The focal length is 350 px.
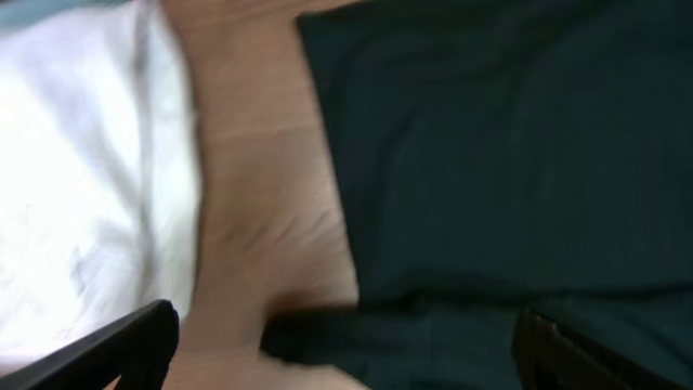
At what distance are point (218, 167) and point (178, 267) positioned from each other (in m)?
0.106

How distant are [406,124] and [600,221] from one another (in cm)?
23.5

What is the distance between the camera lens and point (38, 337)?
0.856 feet

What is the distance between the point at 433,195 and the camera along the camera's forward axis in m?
0.368

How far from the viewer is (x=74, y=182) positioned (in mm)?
249

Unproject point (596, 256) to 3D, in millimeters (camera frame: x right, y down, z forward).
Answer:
(267, 65, 375)

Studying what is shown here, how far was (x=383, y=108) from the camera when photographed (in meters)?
0.367

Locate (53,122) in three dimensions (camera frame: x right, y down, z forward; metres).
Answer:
(-0.207, -0.051, 0.244)

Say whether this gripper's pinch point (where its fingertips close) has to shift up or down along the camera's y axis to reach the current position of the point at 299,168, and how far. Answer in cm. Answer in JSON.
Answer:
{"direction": "up", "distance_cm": 6.2}

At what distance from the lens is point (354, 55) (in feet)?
1.200

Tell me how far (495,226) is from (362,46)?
0.773 ft

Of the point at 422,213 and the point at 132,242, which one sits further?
the point at 422,213

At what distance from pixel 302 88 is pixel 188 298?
0.236m

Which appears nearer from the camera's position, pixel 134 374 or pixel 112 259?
pixel 134 374

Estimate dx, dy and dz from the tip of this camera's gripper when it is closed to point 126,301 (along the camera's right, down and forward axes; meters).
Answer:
(-0.153, 0.040, 0.148)

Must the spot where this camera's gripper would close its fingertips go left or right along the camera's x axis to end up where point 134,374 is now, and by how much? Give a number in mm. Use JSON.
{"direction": "left", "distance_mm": 48}

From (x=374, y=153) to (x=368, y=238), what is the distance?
89mm

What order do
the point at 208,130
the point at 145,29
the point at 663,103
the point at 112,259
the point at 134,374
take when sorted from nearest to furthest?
the point at 134,374
the point at 112,259
the point at 145,29
the point at 208,130
the point at 663,103

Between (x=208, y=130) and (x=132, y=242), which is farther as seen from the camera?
(x=208, y=130)

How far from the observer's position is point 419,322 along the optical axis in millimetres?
362

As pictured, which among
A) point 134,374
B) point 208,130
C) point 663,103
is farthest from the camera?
point 663,103

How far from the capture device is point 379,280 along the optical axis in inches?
14.26

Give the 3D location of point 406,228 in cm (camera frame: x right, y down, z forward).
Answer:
(6.1, 3.3, 36.5)

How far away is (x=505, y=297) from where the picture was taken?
368mm

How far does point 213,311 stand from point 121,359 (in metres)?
0.305

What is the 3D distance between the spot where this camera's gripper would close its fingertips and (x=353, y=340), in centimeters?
28.7

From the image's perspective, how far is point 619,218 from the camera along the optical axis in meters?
0.378
